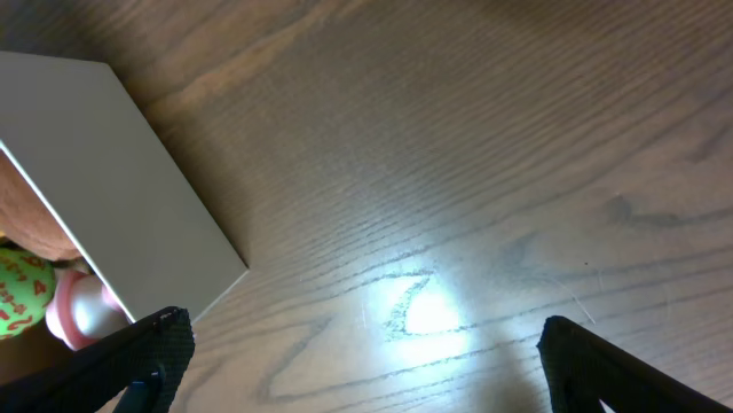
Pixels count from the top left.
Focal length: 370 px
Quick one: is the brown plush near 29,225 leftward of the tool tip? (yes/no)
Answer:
yes
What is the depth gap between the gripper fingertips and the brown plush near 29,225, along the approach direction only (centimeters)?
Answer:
11.9 centimeters
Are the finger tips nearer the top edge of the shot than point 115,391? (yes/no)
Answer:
yes
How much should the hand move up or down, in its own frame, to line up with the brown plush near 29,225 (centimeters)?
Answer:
down by 3.0 centimeters
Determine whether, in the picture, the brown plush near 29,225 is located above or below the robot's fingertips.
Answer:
above
